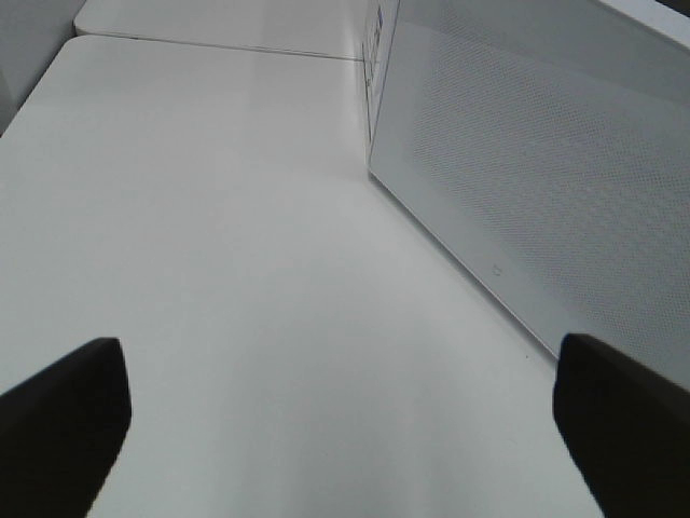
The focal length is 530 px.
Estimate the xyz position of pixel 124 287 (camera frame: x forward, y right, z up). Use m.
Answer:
(0.429, -0.175, -0.042)

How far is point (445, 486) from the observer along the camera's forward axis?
1.128 ft

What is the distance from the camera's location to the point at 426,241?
0.495m

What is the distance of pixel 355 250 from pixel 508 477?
0.216 metres

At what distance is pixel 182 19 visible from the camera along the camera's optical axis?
749 millimetres

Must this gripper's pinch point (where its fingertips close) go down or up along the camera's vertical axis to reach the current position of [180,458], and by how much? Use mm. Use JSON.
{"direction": "down", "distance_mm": 110}

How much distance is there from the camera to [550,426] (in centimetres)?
37.9

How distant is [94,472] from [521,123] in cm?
32.6

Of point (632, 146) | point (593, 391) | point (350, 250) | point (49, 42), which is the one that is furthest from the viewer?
point (49, 42)

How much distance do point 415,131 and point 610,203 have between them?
0.598 ft

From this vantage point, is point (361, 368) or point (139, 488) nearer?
point (139, 488)

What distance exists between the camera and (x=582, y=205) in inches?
13.25

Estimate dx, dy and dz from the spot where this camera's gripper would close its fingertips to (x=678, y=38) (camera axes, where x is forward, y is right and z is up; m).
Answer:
(0.131, 0.158, 0.124)

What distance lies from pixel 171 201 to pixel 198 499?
0.889 feet

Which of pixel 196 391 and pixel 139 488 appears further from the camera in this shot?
pixel 196 391

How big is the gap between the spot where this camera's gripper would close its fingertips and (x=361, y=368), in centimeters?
28.4

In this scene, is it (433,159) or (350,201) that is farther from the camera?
(350,201)

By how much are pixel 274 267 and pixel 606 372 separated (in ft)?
1.222

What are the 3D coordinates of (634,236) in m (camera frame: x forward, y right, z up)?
(0.313, 0.170, -0.001)

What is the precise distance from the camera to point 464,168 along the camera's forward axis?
16.53 inches

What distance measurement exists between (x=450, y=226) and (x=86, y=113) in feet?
1.349

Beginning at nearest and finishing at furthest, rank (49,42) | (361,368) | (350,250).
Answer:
1. (361,368)
2. (350,250)
3. (49,42)

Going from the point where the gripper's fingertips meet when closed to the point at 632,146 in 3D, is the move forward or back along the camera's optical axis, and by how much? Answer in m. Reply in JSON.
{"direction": "forward", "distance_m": 0.175}

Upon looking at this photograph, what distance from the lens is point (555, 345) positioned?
0.403m

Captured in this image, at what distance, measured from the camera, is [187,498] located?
12.80 inches

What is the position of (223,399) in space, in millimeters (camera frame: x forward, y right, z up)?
(371, -83, -114)

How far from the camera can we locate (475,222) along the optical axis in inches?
16.94
